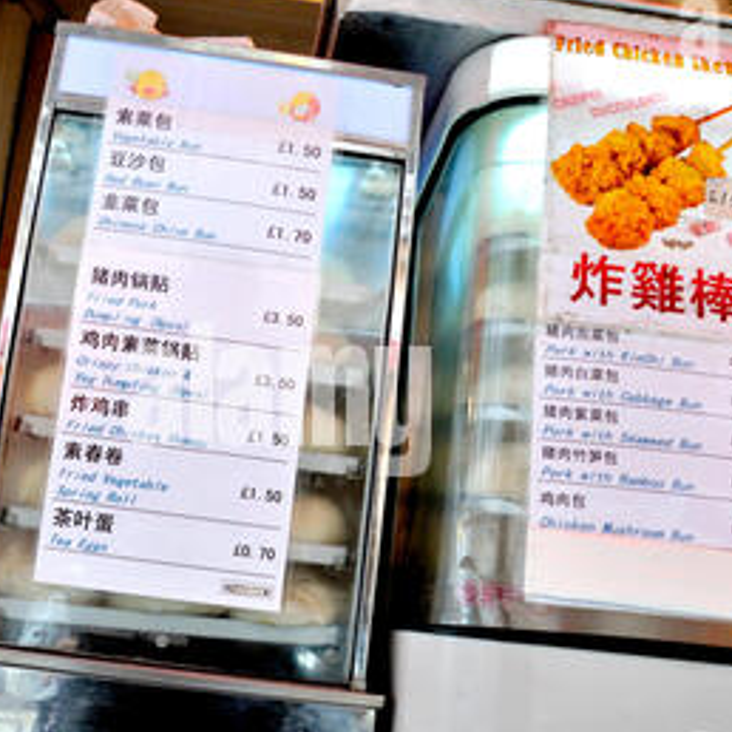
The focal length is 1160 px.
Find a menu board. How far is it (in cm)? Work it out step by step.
Pixel: (656, 336)
Endpoints: (645, 35), (656, 608)
Apparent size = sqrt((656 - 645)^2 + (608 - 35)^2) = 573 px
Real size ≈ 54.2 cm
Depth = focal length * real size / apparent size = 1160 * 54.2 / 573 = 109.7 cm
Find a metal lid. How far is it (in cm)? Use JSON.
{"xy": [534, 80], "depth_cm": 115.6}
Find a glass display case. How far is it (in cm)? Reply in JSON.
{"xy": [322, 492], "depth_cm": 109.5}
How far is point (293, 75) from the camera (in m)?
1.140
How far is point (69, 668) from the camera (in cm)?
101.4
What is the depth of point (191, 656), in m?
1.057
